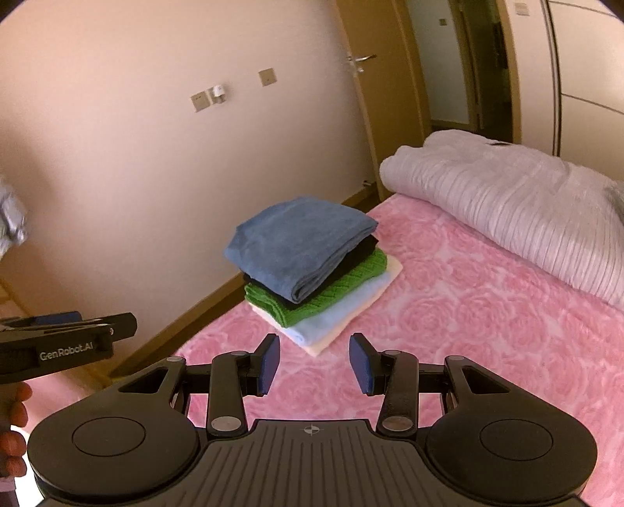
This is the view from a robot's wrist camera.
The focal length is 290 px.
(1) how much further is the spot at pixel (466,103) than the spot at pixel (434,406) from the cam
[a] 151.0 inches
[b] 80.0 inches
Solution: [b] 80.0 inches
(2) how much further is the spot at pixel (271,331) than the spot at pixel (200,403) from the cam
[a] 3.2 inches
[b] 4.7 inches
[c] 2.1 inches
Solution: [b] 4.7 inches
(3) how much further is the spot at pixel (361,156) than the spot at pixel (213,224) from the cam
[a] 16.9 inches
[b] 7.8 inches
Solution: [a] 16.9 inches
(4) What's the camera's distance to the spot at pixel (165,78)?
[a] 27.0 inches
[b] 39.3 inches
[c] 57.3 inches
[d] 83.5 inches
Solution: [b] 39.3 inches
(5) what is distance between the spot at pixel (271,331) and the spot at pixel (165,78)
[a] 103.9 inches
[b] 47.8 inches
[c] 22.0 inches
Solution: [b] 47.8 inches
